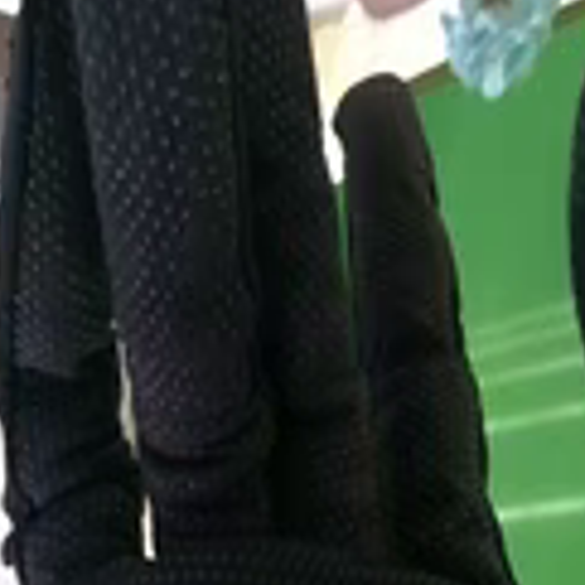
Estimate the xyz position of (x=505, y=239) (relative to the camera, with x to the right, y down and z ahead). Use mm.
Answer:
(454, -64, 1183)

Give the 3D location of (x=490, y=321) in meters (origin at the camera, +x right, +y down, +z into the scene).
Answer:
(0.431, 0.036, 1.206)

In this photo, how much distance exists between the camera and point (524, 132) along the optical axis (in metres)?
1.154

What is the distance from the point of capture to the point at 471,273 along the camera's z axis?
4.002 ft

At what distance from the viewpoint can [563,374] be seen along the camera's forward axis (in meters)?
1.149

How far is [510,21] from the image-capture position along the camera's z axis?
8.22 inches

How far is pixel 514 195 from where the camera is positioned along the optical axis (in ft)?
3.837

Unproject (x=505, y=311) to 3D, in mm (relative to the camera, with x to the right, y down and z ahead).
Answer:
(457, 23, 1191)

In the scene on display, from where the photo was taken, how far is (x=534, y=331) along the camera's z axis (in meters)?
1.167

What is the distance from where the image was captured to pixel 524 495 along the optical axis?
1.196 meters

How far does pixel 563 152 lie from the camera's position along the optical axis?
44.19 inches

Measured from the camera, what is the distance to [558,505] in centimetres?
117.0
